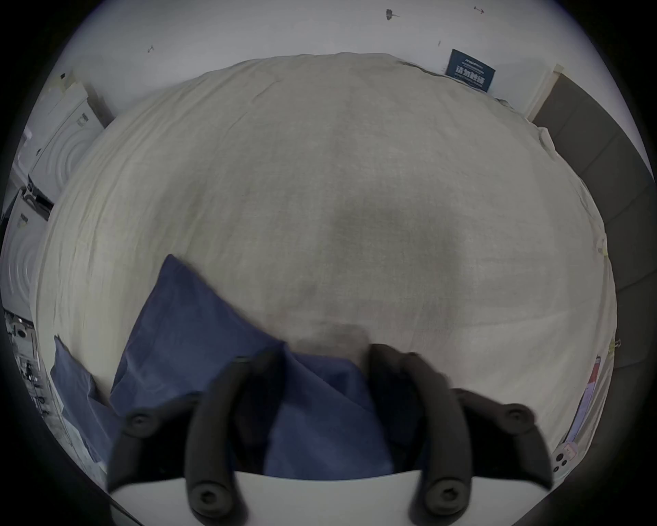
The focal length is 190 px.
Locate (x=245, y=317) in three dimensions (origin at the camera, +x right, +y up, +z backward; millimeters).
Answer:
(-52, -34, -111)

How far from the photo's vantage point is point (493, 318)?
0.106m

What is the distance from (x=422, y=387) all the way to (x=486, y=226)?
14.5 cm

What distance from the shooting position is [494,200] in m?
0.139

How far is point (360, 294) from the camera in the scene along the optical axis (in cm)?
11.6

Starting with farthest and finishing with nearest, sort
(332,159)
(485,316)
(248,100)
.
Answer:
(248,100) → (332,159) → (485,316)

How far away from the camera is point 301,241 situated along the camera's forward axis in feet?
0.416

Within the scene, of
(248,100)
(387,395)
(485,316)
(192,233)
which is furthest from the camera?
(248,100)

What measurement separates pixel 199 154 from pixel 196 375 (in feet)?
0.710

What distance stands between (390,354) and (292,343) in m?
0.056

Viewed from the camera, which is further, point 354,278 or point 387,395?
point 354,278

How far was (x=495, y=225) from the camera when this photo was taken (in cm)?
13.0

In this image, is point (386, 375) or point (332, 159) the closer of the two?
point (386, 375)

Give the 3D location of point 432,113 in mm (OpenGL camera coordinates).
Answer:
(142, 206, -191)

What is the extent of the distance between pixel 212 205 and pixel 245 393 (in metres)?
0.141

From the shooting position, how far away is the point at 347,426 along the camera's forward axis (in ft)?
0.293

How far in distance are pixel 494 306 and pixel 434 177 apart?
0.119 metres

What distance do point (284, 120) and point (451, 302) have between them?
239 mm

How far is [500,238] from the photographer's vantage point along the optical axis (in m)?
0.126

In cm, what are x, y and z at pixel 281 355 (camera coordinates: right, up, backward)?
(-2.8, -5.4, -10.4)

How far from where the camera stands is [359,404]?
96mm

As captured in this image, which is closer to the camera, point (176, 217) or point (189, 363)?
point (189, 363)

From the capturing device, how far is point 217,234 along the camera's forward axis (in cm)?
13.0
